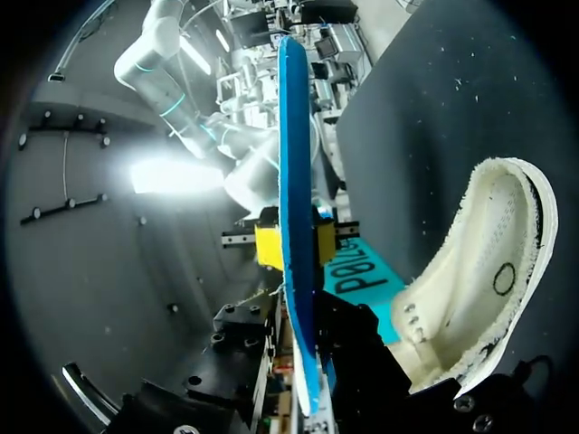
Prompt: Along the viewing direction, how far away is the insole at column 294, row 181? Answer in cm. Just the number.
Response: 6.6

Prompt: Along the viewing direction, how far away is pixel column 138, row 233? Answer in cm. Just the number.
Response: 196.4

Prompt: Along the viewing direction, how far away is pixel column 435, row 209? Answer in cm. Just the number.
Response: 18.7

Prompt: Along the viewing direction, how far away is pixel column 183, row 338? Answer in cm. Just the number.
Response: 227.3

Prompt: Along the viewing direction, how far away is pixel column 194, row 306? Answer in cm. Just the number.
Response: 278.3

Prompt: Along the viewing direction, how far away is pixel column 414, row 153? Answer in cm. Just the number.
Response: 20.5

